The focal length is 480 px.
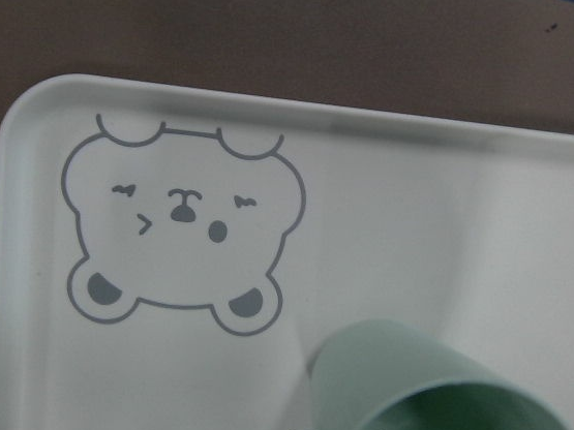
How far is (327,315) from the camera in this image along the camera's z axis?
0.708ft

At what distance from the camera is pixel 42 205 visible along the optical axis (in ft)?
0.646

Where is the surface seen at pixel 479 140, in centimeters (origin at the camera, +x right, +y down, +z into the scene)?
(8.3, -3.2, 20.8)

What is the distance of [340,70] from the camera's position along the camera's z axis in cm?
20.1

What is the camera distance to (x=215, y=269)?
20.8 centimetres

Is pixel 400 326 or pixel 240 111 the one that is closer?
pixel 240 111

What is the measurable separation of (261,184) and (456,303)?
0.104 meters

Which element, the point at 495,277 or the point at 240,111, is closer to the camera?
the point at 240,111

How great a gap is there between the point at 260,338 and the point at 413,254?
0.078 m

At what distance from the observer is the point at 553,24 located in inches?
8.11

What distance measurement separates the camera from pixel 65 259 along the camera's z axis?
20.2cm

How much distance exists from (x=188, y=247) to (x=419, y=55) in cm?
12.8

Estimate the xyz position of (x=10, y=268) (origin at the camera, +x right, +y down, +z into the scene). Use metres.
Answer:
(-0.116, 0.022, 0.197)

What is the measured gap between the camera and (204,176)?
0.202m

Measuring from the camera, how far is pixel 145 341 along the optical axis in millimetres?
210

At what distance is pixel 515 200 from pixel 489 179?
0.050ft

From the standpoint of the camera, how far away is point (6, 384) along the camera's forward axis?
204 mm

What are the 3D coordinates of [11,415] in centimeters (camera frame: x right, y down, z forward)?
(-12.0, 8.8, 20.7)

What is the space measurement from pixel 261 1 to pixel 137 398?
0.180 meters
